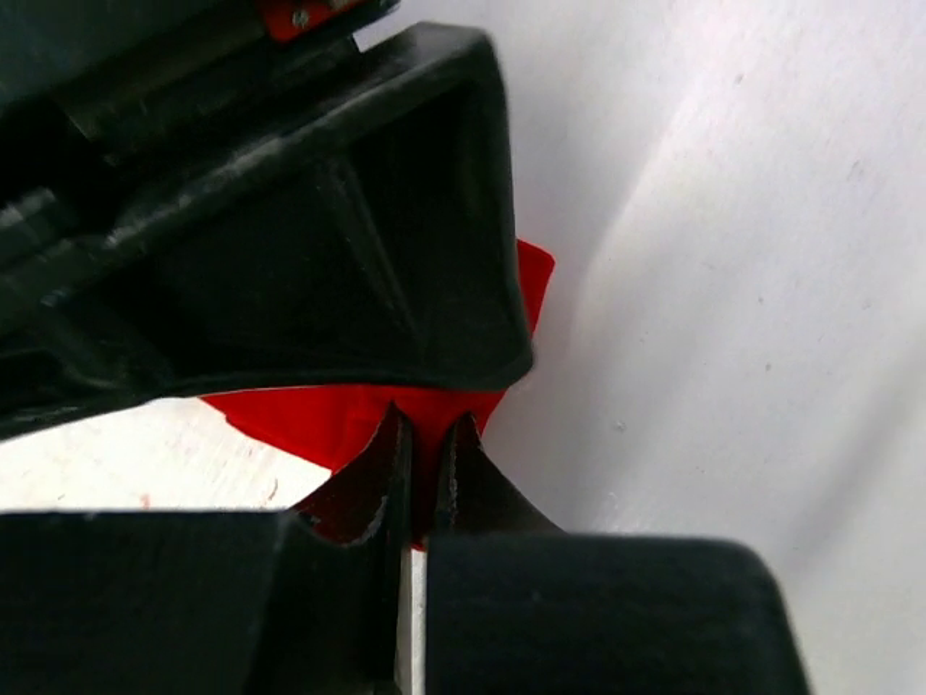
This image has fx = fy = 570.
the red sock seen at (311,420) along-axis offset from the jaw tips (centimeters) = 1.0
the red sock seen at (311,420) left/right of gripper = left
